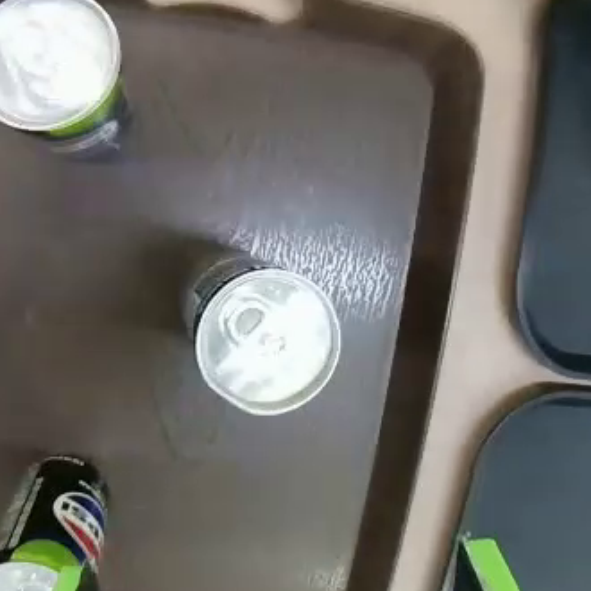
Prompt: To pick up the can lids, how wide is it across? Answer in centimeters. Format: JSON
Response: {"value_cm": 5.2}

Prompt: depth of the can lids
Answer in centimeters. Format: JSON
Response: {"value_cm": 22.5}

